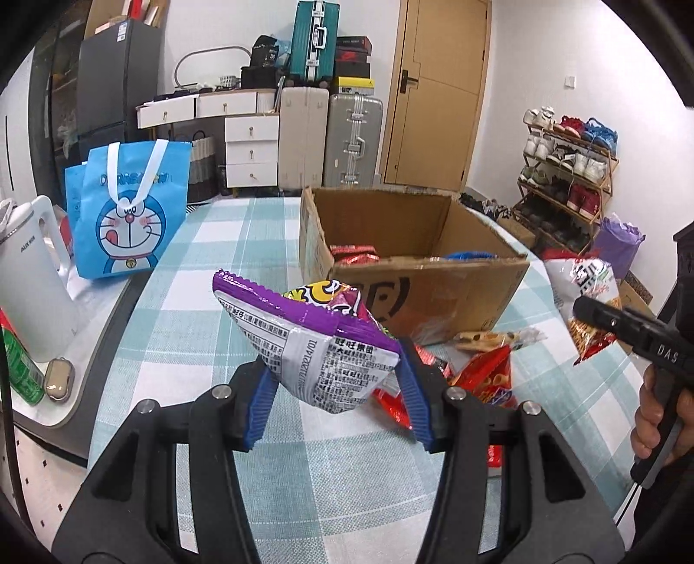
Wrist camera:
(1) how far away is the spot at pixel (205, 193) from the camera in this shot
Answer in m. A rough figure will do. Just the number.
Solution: 2.42
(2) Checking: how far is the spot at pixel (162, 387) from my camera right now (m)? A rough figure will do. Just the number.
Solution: 0.24
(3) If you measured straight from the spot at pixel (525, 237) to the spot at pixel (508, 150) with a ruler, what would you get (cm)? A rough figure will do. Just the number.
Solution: 122
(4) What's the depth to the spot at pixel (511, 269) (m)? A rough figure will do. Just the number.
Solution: 0.28
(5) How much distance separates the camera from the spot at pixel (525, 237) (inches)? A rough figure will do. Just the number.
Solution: 71
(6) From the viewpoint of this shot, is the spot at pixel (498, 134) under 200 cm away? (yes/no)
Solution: no
